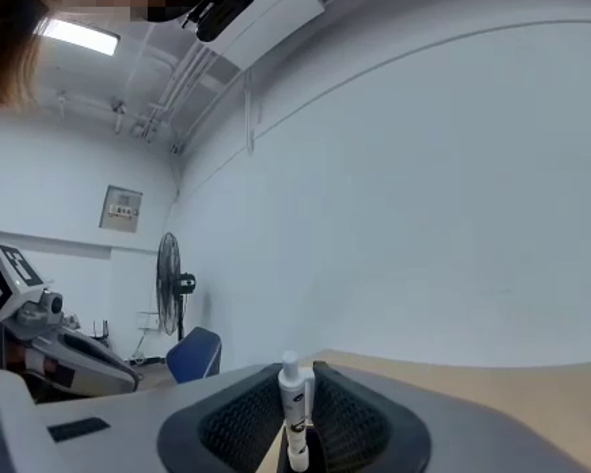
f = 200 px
point [136, 225] distance from viewpoint = 2172 millimeters
estimated depth of the white marker = 83 millimeters
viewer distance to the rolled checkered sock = rolled checkered sock not found
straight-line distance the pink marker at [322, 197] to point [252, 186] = pink marker not found
